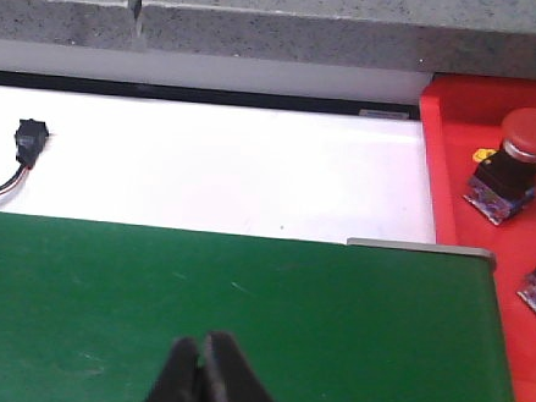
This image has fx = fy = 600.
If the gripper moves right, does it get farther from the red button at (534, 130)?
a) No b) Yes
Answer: a
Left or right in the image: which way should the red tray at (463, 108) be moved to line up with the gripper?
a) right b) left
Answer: b
